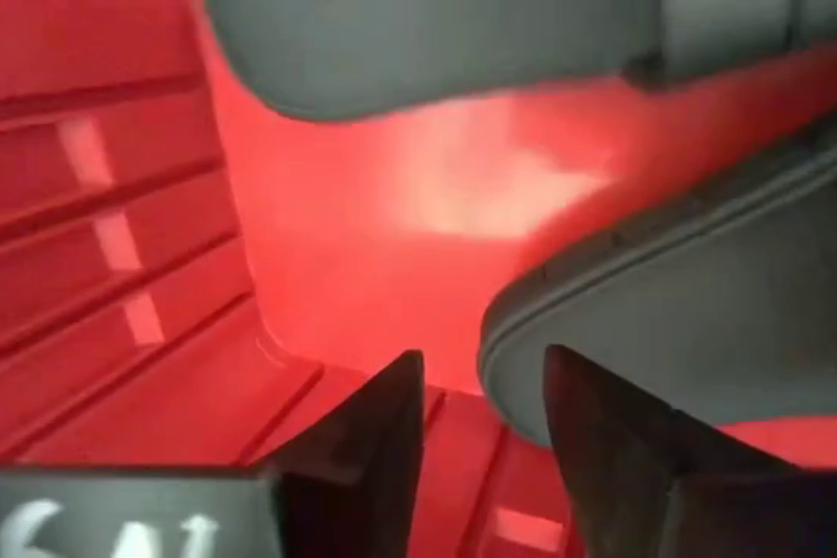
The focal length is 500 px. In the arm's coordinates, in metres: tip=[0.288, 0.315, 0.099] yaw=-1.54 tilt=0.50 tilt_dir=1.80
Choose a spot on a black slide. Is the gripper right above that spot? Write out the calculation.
Black slide: pixel (746, 296)
Spot straight below the gripper: (550, 291)
Gap right in the picture ≈ 0.048 m
Gap up in the picture ≈ 0.008 m
Picture right, in the arm's axes = (cos(yaw), sin(yaw)) = (cos(-1.54), sin(-1.54)) = (0.031, -1.000)
Picture up, in the arm's axes = (-sin(yaw), cos(yaw)) = (1.000, 0.031)
Move = gap right · picture right + gap up · picture up = 0.048 · (0.031, -1.000) + 0.008 · (1.000, 0.031) = (0.009, -0.048) m
New position = tip + move = (0.288, 0.315) + (0.009, -0.048) = (0.297, 0.267) m
Length of the move = √(0.009² + (-0.048)²) = 0.049 m
Lined up (within 0.02 m)? 0.049 ≥ 0.02, so no
